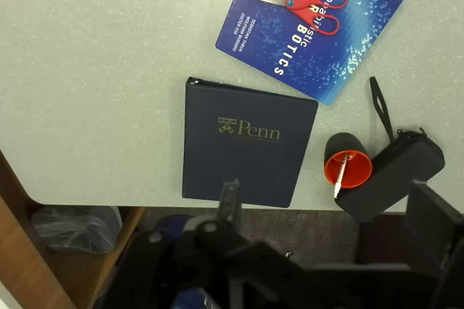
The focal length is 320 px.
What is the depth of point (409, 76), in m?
0.583
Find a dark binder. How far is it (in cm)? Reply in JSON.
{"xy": [248, 125], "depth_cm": 65.1}
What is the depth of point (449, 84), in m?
0.585
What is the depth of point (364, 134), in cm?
66.0
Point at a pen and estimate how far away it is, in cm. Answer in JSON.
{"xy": [345, 157], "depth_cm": 63.1}
